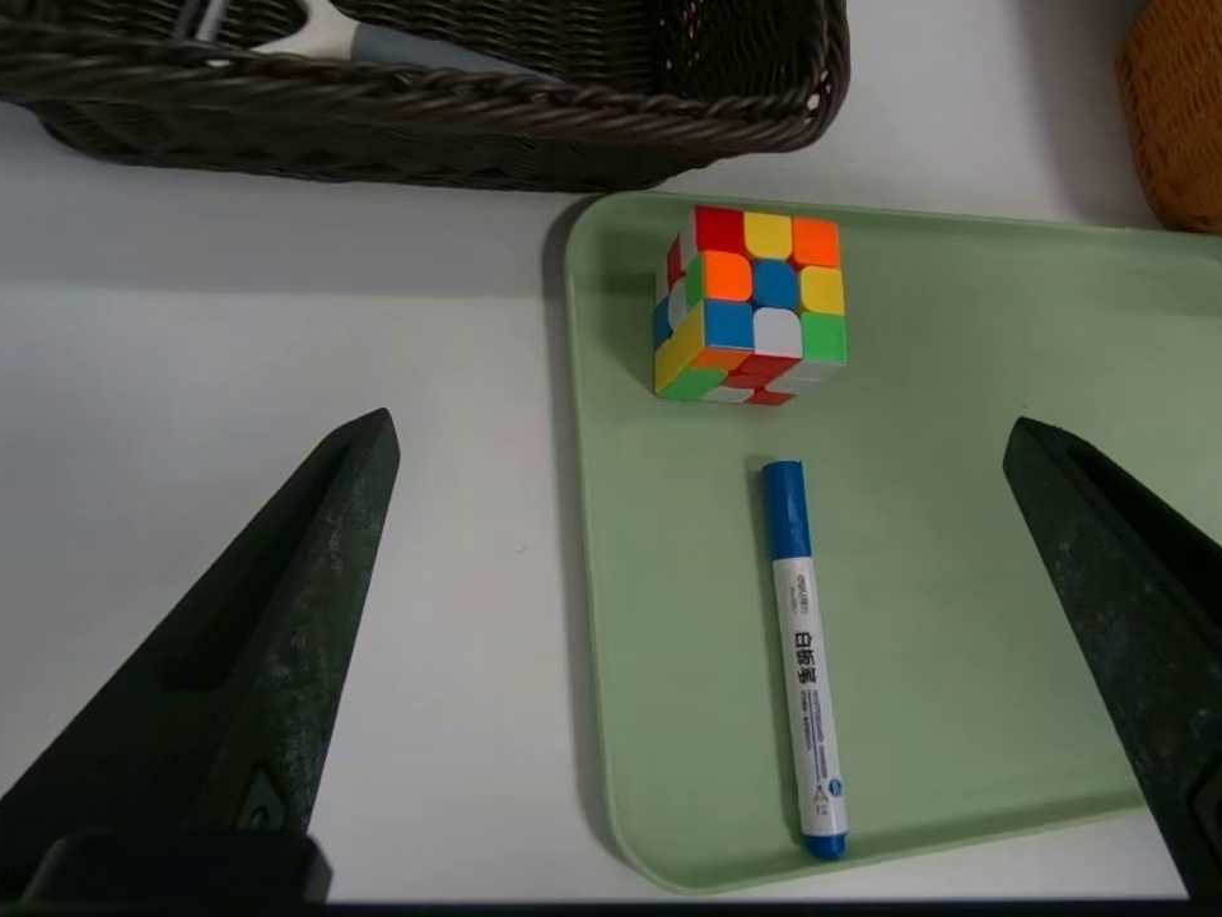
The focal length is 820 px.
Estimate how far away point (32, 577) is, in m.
0.259
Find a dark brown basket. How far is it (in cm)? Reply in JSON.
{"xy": [702, 78], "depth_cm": 33.4}
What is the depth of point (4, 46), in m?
0.202
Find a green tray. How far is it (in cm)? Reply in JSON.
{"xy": [1102, 333], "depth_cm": 40.4}
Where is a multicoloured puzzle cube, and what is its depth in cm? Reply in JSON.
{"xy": [752, 291], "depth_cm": 28.8}
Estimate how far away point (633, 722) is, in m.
0.295
